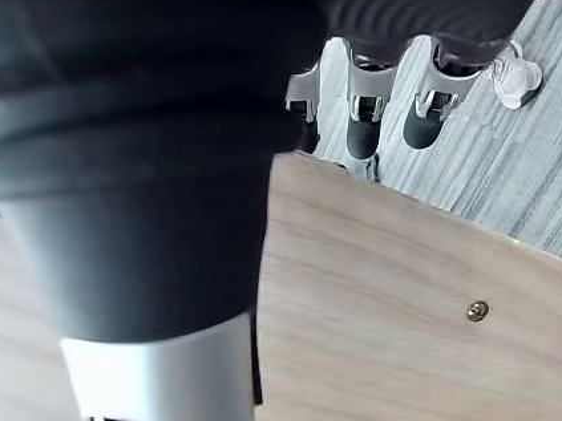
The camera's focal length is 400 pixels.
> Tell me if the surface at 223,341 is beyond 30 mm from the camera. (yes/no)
yes
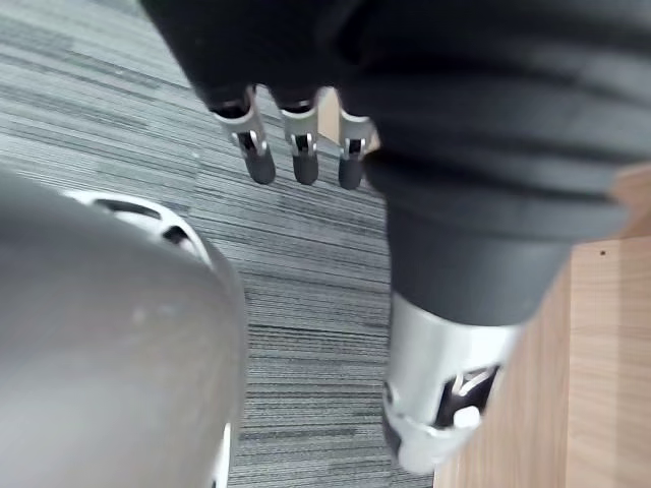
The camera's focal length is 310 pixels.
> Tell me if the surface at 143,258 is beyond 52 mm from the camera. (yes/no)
yes
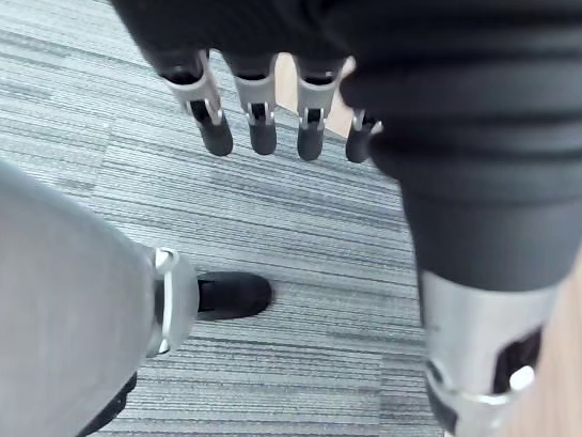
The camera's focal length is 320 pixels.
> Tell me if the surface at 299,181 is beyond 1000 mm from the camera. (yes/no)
no
